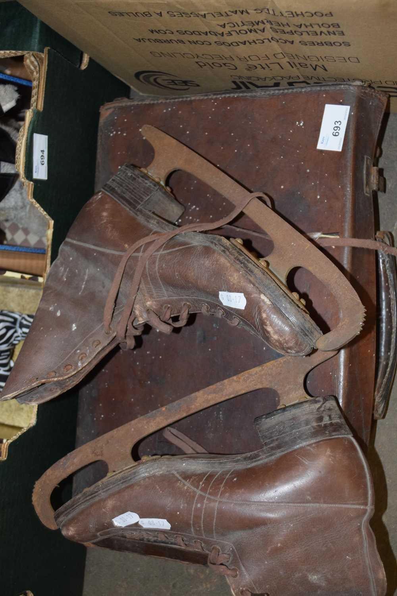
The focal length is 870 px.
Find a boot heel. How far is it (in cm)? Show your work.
Pixel: (300, 425)
Edge pixels: (259, 434), (342, 415)
Apparent span = sqrt((342 - 259)**2 + (434 - 415)**2) = 85 px
Physical span ~ 8.0 cm
Depth = focal length * physical span / apparent span = 870 * 8.0 / 85 = 81.9 cm
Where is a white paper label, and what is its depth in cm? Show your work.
Pixel: (333, 127)
Edge pixels: (327, 150), (338, 104)
Apparent span = sqrt((338 - 327)**2 + (150 - 104)**2) = 47 px
Physical span ~ 4.7 cm
Depth = focal length * physical span / apparent span = 870 * 4.7 / 47 = 87.0 cm
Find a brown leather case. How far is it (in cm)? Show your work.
Pixel: (295, 195)
Edge pixels: (177, 451), (293, 90)
Apparent span = sqrt((293 - 177)**2 + (451 - 90)**2) = 379 px
Physical span ~ 39.6 cm
Depth = focal length * physical span / apparent span = 870 * 39.6 / 379 = 90.9 cm
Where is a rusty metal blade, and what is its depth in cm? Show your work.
Pixel: (171, 413)
Edge pixels: (35, 487), (335, 353)
Apparent span = sqrt((335 - 35)**2 + (487 - 353)**2) = 329 px
Physical span ~ 33.0 cm
Depth = focal length * physical span / apparent span = 870 * 33.0 / 329 = 87.3 cm
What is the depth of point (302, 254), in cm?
79.4
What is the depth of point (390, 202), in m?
0.964
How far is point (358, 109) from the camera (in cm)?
84.9
